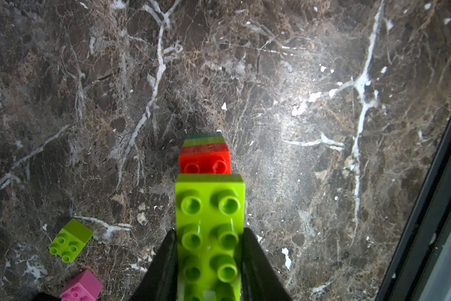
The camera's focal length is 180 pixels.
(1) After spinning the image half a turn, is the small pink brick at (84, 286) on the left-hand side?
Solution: no
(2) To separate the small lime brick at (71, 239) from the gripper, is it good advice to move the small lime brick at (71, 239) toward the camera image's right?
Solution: no
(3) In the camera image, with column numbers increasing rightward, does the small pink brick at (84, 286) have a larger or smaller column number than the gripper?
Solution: smaller
